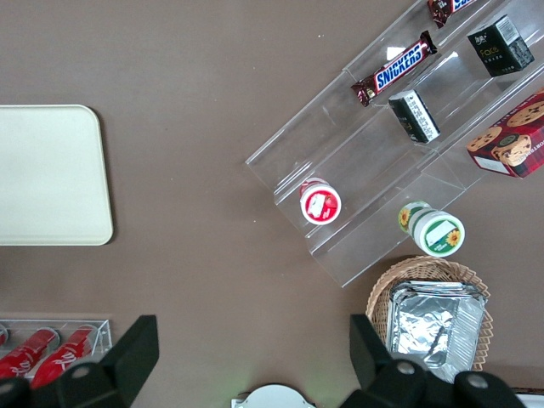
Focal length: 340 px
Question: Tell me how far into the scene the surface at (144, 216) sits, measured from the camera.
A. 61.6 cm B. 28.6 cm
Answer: A

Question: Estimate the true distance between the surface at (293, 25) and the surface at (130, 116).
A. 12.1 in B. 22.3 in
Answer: A

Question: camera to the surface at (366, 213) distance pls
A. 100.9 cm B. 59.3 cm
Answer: B

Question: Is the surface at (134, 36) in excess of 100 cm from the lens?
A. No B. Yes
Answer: A

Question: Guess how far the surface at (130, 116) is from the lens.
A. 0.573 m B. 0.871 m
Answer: A

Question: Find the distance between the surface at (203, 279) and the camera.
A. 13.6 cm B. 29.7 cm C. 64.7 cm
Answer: C

